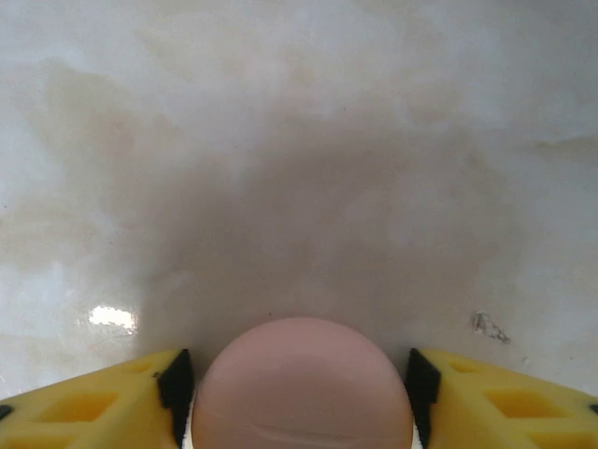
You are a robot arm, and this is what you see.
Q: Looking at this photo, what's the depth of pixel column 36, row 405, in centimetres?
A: Estimated at 6.4 centimetres.
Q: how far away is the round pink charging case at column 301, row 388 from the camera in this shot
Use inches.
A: 3.0 inches from the camera.
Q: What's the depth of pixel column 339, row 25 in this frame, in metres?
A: Its depth is about 0.079 metres.
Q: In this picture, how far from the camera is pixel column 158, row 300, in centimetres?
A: 9.0 centimetres, roughly.
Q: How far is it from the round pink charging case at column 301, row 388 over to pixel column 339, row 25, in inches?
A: I'd say 3.0 inches.
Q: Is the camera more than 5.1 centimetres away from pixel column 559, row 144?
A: Yes.
